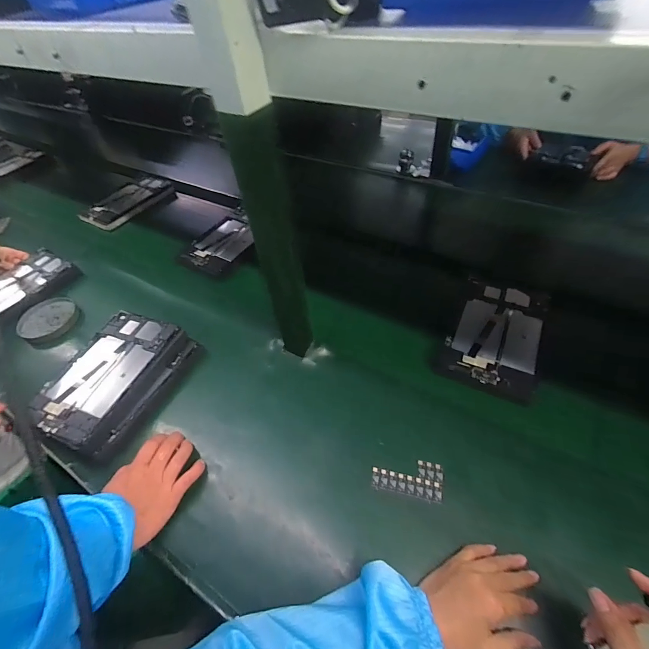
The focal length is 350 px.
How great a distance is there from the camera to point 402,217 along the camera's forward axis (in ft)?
3.634

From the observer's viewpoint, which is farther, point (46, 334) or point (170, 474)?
point (46, 334)

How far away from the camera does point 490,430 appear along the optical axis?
499mm

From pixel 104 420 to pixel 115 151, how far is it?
5.634 ft

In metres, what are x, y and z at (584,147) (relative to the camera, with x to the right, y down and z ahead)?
(0.712, -0.485, 0.961)

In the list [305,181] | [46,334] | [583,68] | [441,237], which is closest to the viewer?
[583,68]

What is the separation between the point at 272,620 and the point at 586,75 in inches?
20.35

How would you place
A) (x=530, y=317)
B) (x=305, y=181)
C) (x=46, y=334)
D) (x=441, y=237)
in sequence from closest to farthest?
(x=530, y=317), (x=46, y=334), (x=441, y=237), (x=305, y=181)

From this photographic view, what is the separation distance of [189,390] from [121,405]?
0.106 m

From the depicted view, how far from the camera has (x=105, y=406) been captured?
0.550m

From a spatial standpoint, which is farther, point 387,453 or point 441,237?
point 441,237

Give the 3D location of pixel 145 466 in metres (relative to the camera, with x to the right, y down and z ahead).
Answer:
(-0.247, 0.196, 0.484)

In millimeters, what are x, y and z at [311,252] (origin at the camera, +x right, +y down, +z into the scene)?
(-50, -282, 1366)

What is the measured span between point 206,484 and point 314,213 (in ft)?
3.522

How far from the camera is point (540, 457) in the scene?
0.554m

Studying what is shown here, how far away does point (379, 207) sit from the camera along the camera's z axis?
1.175m

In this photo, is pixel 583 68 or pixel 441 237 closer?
pixel 583 68

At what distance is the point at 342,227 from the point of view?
1.280m

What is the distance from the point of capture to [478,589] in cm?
35.9

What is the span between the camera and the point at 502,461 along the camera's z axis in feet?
1.536

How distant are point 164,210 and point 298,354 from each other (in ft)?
2.456

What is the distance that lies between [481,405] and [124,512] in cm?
48.3

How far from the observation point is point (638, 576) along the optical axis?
31.1 cm
